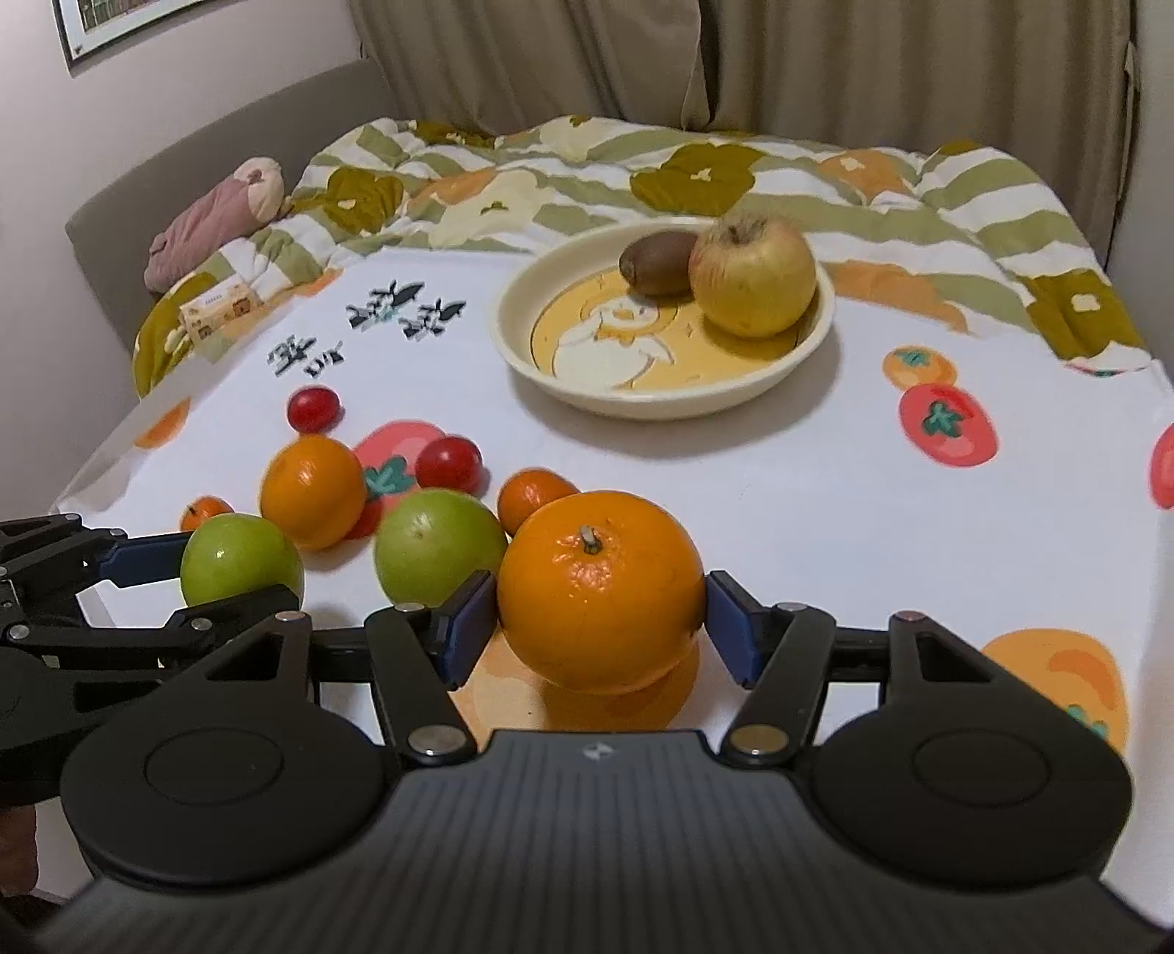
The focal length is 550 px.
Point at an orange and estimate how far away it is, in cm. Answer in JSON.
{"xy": [601, 581], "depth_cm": 12.0}
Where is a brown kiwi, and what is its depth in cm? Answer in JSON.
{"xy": [654, 263], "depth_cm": 32.1}
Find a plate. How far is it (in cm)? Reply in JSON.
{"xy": [613, 352], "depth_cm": 31.1}
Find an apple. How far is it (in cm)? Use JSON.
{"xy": [442, 534], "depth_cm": 19.1}
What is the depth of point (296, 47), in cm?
113.3
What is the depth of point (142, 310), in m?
0.92
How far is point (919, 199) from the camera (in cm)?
82.3
